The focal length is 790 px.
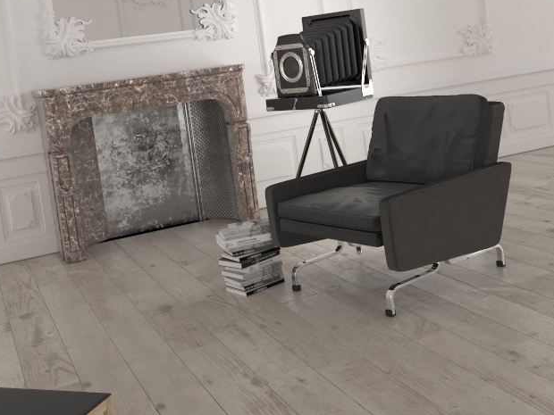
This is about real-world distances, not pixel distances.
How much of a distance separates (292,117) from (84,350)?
3237mm

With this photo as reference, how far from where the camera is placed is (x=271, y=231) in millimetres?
4455

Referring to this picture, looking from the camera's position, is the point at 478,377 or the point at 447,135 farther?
the point at 447,135

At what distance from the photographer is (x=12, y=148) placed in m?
5.91

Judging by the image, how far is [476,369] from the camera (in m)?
3.20

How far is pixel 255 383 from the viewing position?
3.36 m

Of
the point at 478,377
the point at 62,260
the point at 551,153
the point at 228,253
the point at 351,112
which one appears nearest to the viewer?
the point at 478,377

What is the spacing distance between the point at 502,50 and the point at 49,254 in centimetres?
452

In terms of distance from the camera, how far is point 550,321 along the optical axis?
3.55 meters

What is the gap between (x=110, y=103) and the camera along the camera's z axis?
5.66m

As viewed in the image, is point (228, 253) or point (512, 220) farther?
point (512, 220)

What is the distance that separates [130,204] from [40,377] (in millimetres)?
2778

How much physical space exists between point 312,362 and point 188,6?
12.1 feet

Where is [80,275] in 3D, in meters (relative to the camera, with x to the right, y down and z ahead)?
(-1.30, 0.44, 5.40)

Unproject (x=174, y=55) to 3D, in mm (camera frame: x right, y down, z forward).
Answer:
(-822, -1214, 6261)

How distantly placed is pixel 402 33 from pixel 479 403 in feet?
15.4

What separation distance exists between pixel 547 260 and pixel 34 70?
385 cm

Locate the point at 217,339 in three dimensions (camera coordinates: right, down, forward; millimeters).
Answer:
(-281, 621, 3904)

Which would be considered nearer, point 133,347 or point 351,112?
point 133,347

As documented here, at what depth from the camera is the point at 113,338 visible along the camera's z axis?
412 centimetres

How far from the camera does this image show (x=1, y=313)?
4.80m

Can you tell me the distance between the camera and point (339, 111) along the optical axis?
6.86 metres

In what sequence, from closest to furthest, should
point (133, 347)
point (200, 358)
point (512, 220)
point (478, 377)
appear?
point (478, 377) < point (200, 358) < point (133, 347) < point (512, 220)
